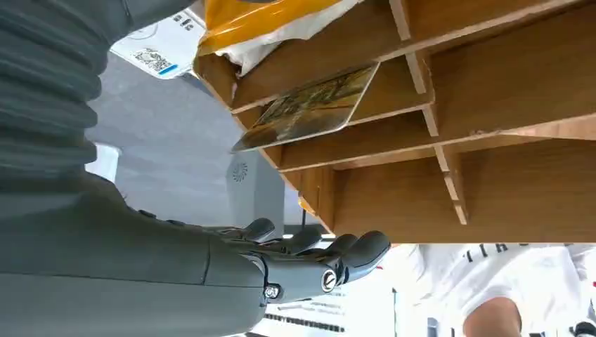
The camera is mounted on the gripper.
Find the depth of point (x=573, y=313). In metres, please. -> 0.713 m
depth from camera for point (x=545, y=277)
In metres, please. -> 0.723 m
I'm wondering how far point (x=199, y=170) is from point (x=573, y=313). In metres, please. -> 3.019 m
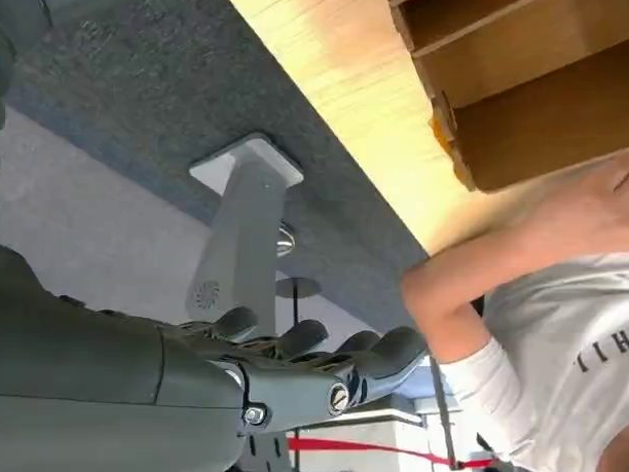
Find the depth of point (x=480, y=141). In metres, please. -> 0.257 m
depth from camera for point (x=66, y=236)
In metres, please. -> 2.006 m
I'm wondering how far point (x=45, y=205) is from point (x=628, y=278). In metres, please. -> 1.953 m
